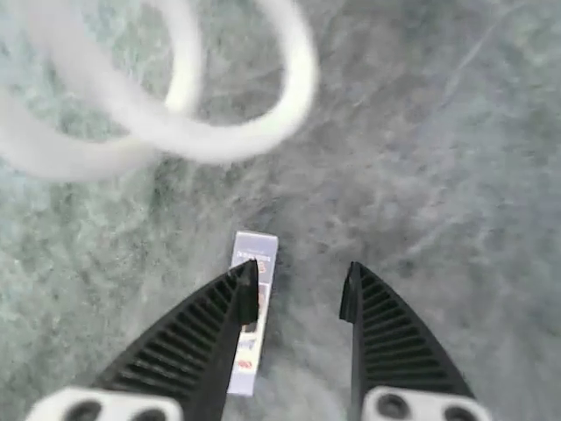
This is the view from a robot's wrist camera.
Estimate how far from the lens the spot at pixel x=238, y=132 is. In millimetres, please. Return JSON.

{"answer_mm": 162}

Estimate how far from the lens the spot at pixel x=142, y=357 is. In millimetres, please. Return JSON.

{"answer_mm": 89}

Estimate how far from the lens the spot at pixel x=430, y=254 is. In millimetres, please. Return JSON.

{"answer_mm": 157}

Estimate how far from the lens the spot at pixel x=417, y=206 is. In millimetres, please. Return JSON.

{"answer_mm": 158}

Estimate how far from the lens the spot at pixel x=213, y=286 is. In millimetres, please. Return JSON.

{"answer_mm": 117}

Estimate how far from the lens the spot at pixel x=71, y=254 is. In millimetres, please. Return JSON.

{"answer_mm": 165}

